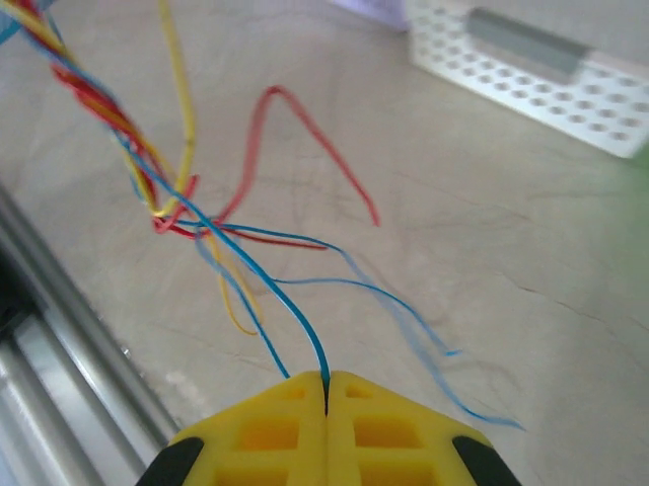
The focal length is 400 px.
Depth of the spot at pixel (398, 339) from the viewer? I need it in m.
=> 0.275 meters.
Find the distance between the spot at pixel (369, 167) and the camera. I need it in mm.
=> 330 millimeters.
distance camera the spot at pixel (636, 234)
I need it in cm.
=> 26.9 centimeters.
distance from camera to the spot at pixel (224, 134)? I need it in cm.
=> 37.7 centimeters.
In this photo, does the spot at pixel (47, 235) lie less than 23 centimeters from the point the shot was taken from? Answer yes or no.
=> No.
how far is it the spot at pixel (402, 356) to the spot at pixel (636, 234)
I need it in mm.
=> 180 millimeters.
